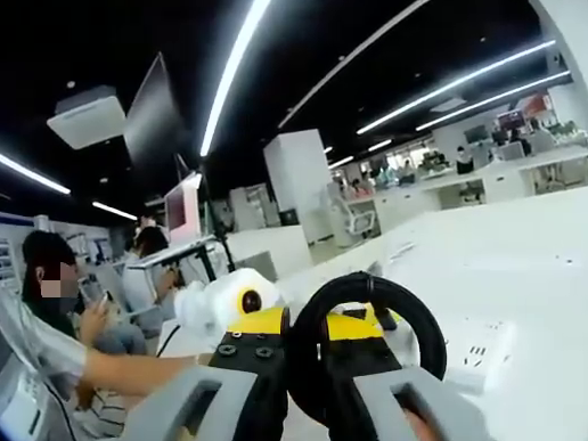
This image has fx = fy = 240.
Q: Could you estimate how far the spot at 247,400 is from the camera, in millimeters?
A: Around 52 mm
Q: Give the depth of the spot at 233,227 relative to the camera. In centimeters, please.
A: Around 527.6 cm
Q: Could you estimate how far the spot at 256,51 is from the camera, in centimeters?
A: Around 236.0 cm
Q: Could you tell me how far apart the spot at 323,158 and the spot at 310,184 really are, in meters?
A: Around 0.624 m
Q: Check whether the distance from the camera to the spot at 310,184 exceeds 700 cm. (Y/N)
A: N
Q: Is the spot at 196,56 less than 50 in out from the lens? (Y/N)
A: N
